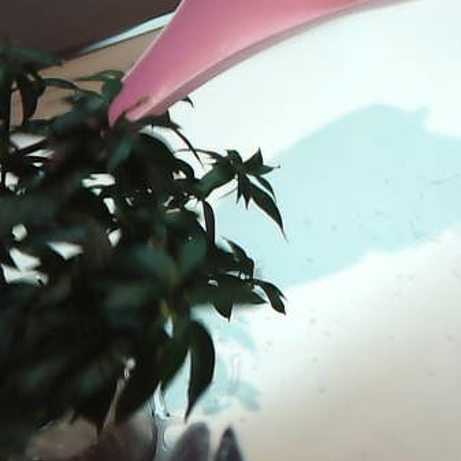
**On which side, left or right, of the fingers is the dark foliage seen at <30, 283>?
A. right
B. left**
B. left

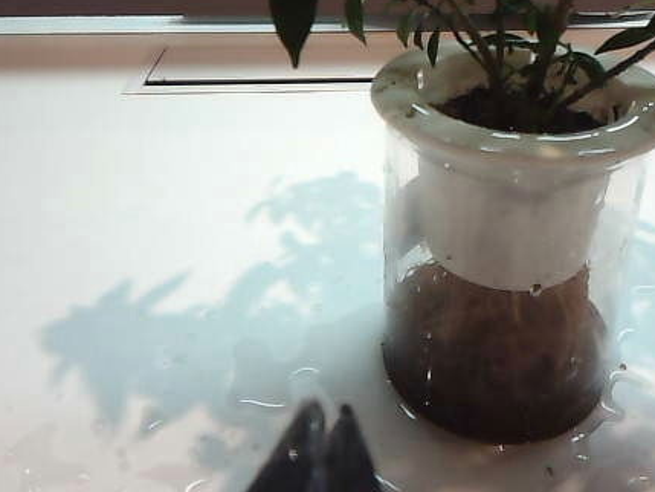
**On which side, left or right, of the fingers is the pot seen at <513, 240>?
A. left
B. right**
B. right

